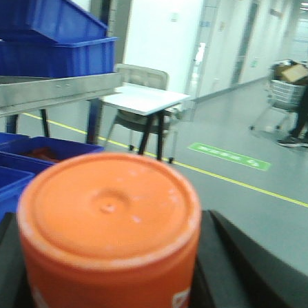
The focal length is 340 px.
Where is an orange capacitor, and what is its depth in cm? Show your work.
Position in the image: (109, 224)
Edge pixels: (19, 234), (199, 234)
Apparent span = 199 - 19 = 180 px
Physical span ≈ 4.2 cm
Depth = focal length · physical span / apparent span = 340 · 4.2 / 180 = 7.9 cm
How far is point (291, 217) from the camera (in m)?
3.49
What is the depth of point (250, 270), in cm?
7.9
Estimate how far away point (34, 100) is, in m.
1.08
